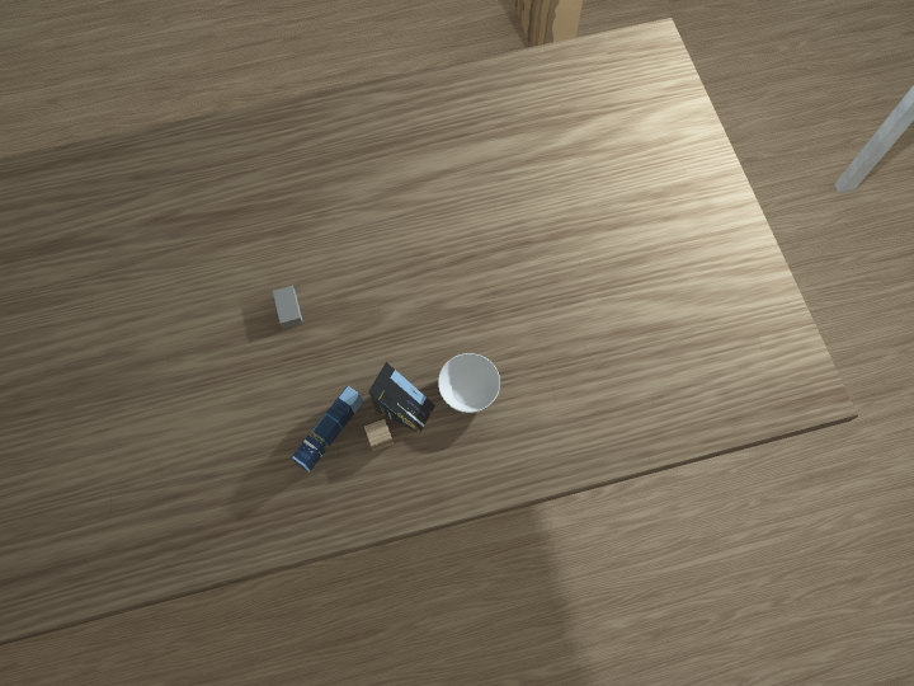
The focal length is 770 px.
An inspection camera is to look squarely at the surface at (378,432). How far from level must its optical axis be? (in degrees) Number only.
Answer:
90
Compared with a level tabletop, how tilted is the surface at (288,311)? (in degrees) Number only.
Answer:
0
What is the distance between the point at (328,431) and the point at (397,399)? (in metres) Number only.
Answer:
0.10
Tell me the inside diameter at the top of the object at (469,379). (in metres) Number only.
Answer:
0.08
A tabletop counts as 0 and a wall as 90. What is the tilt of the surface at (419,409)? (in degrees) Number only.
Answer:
51
